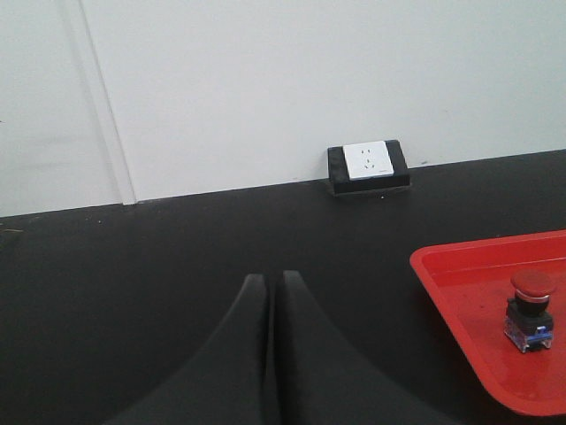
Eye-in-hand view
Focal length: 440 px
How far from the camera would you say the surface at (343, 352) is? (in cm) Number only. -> 8.0
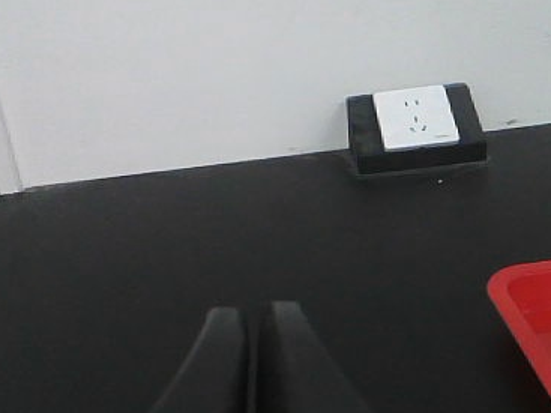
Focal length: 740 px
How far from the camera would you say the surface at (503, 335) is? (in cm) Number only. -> 55.8
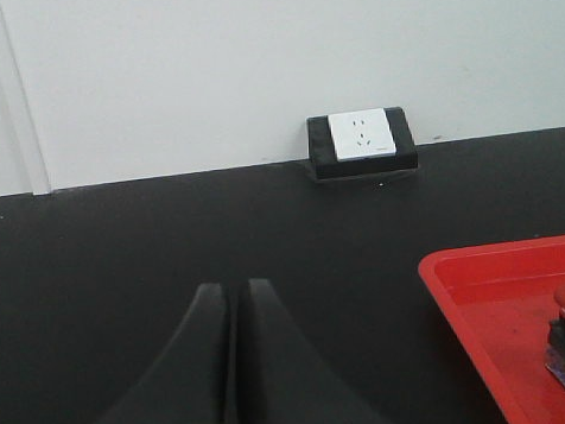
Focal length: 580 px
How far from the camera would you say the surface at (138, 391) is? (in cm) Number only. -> 7.9
